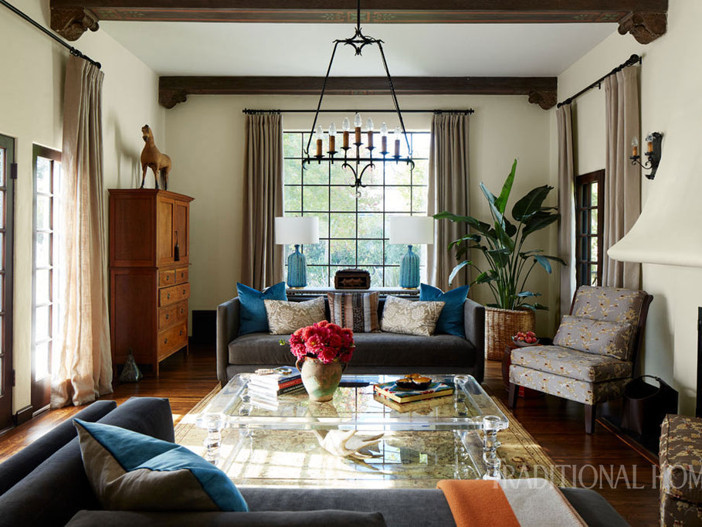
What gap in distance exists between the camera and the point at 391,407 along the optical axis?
2.82 meters

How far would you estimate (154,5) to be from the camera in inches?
152

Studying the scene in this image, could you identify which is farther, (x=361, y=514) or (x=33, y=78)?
(x=33, y=78)

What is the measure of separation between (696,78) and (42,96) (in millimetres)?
4520

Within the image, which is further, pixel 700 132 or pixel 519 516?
pixel 700 132

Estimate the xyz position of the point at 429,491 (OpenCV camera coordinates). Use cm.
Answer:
(25, 72, 167)

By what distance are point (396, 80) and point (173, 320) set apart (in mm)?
3613

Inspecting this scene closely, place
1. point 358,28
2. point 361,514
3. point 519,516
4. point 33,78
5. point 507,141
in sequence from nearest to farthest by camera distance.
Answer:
point 361,514 < point 519,516 < point 358,28 < point 33,78 < point 507,141

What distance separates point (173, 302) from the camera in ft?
17.3

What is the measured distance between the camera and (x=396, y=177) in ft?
21.4

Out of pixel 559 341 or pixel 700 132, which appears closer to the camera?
pixel 700 132

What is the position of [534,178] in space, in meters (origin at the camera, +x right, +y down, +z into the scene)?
(2.20, -1.01, 6.28)

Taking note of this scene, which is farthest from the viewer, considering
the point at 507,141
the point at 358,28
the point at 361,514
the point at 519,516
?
the point at 507,141

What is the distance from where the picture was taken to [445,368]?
163 inches

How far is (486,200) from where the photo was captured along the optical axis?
6.30 metres

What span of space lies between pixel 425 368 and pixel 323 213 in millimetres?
2946

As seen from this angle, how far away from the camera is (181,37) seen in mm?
4983

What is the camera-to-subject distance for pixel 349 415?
2696 mm

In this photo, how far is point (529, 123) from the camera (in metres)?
6.28

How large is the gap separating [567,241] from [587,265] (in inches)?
14.7

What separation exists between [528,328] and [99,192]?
433cm

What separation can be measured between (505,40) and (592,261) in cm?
229

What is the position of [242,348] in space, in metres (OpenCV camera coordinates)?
(-0.85, 0.67, 4.16)
